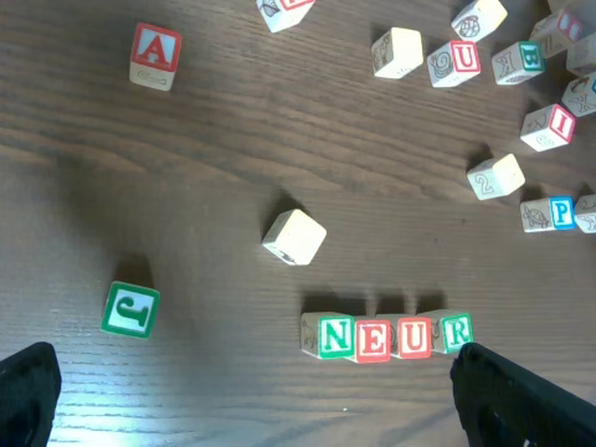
If the green cube at (132, 303) slides left in the image, does the sideways gap between it and the pale-sided cube at (294, 236) get smaller?
No.
Between saying the green cube at (132, 303) is on the photo's right and saying it is on the photo's left, which is the mistake, the first or the second?
The first.
